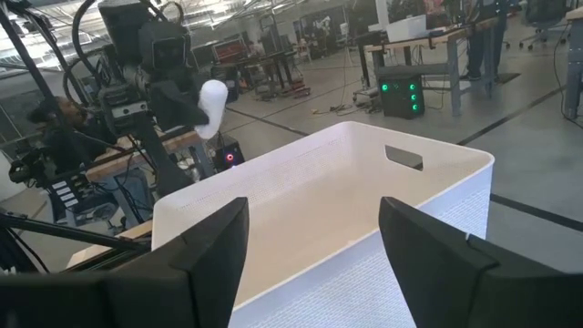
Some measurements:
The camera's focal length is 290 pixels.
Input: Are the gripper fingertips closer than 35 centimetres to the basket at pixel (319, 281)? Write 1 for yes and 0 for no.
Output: 1
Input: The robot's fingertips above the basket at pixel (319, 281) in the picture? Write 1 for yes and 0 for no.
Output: 1
